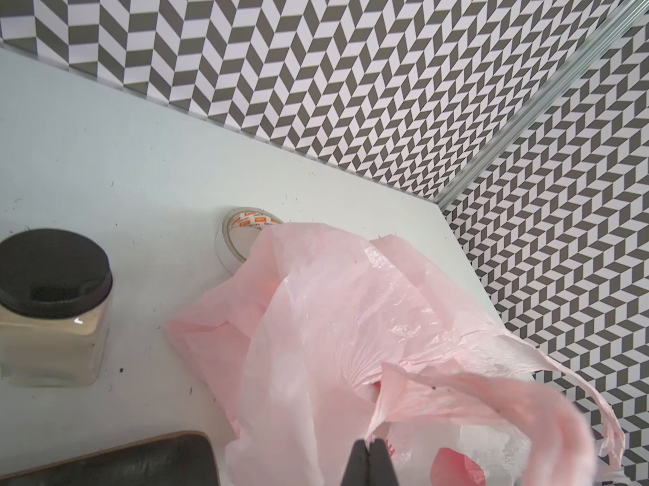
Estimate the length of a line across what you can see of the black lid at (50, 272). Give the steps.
Physical span ≈ 4.3 cm
Edges: (50, 229), (50, 318)
Span in pixels = 318 − 229 = 89 px
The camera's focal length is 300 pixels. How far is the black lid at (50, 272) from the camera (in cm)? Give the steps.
Depth = focal length × physical span ÷ span in pixels = 300 × 4.3 ÷ 89 = 14.5 cm
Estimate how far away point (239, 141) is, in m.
0.453
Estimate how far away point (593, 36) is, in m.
0.575
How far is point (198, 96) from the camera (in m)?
0.414
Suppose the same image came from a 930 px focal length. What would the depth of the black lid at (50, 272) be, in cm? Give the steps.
Depth = focal length × physical span ÷ span in pixels = 930 × 4.3 ÷ 89 = 44.9 cm
